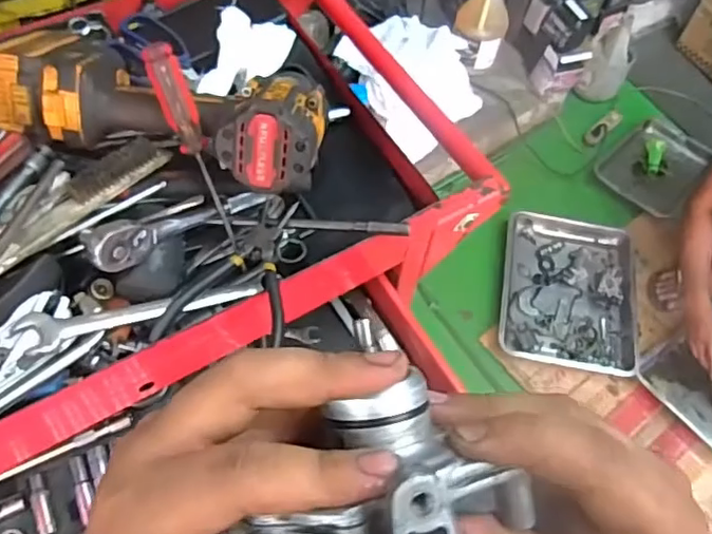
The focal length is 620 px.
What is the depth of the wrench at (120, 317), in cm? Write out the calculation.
Edge pixels: (37, 338), (256, 284)
Real span across the line of sight ≈ 18.2 cm
Span in the image = √((256 − 37)² + (338 − 284)²) = 226 px
Depth = focal length × real span ÷ span in the image = 620 × 18.2 ÷ 226 = 49.9 cm
